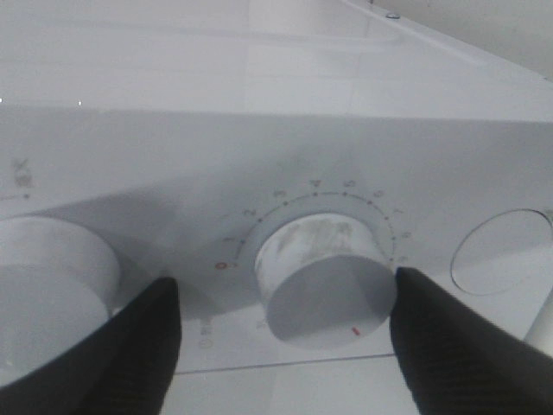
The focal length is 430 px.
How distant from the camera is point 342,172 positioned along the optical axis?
0.368 feet

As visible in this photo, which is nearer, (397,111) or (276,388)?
(397,111)

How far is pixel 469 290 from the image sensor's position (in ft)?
0.47

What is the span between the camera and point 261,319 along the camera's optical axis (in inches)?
5.33

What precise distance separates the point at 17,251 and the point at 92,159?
0.083 feet

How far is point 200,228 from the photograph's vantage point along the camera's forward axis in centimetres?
11.5

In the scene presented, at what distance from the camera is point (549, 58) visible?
18.0 centimetres

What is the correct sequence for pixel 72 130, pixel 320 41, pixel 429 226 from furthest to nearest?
pixel 320 41, pixel 429 226, pixel 72 130

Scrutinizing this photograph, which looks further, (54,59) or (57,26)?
(57,26)

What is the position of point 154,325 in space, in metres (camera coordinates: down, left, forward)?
(0.031, 0.028, 0.100)

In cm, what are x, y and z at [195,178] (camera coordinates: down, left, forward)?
(-0.3, 2.0, 10.7)

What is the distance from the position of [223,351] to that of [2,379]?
6.1 cm

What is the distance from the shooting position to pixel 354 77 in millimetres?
135

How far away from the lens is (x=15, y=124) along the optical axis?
9.3 centimetres

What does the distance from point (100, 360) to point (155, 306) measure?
0.03 m

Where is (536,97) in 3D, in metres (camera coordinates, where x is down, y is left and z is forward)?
(-0.029, -0.079, 0.133)

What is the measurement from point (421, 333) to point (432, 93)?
2.68 inches

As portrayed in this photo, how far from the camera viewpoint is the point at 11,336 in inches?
4.09

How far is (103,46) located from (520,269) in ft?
0.49

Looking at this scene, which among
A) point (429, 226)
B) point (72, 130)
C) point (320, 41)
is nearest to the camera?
point (72, 130)

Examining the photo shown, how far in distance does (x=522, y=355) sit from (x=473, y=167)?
5.5cm

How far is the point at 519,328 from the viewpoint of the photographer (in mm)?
158

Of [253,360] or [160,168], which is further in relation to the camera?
[253,360]
